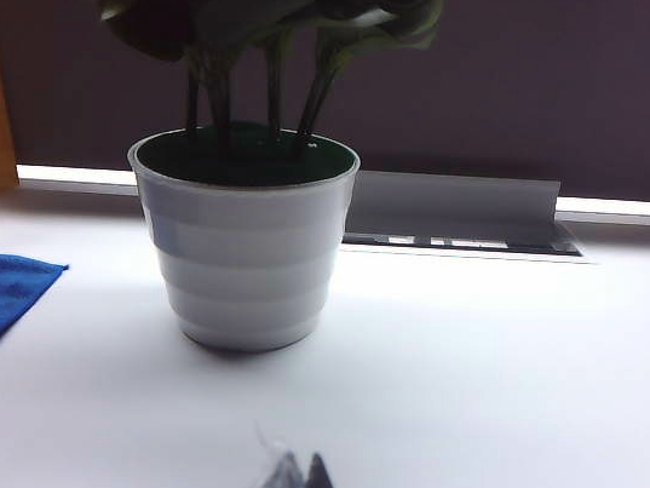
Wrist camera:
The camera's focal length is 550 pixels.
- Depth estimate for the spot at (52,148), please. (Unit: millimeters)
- I'd estimate 680mm.
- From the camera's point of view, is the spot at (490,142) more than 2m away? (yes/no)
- no
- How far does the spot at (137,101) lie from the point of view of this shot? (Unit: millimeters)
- It's roughly 656mm from the lens.
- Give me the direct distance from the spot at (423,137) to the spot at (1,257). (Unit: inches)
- Around 17.7in.
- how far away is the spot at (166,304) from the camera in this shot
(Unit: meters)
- The depth is 0.461m.
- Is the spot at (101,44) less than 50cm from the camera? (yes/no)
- no
